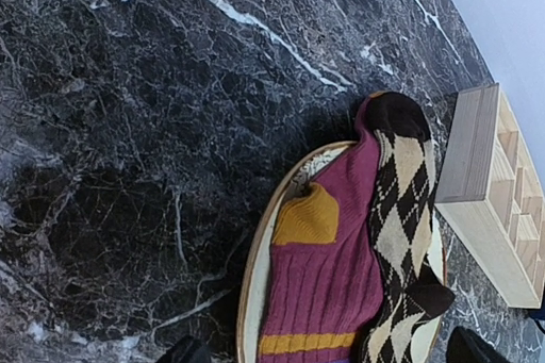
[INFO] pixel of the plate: (256, 278)
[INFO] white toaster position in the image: white toaster not found
